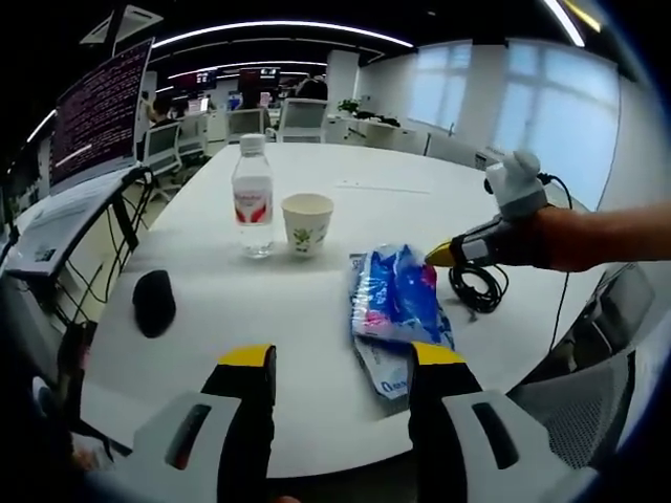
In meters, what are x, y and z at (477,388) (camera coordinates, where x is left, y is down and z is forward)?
(-0.053, 0.055, 0.062)

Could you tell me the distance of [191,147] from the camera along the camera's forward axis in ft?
6.81

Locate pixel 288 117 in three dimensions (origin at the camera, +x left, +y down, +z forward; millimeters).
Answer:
(480, -1189, 1712)

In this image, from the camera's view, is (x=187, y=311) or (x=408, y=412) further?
(x=187, y=311)

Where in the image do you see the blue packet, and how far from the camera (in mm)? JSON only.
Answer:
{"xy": [395, 299], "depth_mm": 238}

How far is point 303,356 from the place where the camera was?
0.21 meters

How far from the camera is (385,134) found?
3.20 m

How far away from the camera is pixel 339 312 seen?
0.861ft

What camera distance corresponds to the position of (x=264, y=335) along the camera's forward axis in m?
0.22

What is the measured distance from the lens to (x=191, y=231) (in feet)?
1.14

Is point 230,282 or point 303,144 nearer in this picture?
point 230,282

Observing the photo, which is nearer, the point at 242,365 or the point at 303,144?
the point at 242,365

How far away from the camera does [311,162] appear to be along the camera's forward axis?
74.3 cm

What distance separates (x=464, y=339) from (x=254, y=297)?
28.1 centimetres

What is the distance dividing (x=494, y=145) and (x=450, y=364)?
3130 mm

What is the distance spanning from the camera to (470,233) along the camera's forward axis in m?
0.26

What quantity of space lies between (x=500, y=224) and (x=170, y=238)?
0.52m

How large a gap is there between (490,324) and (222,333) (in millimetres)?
360
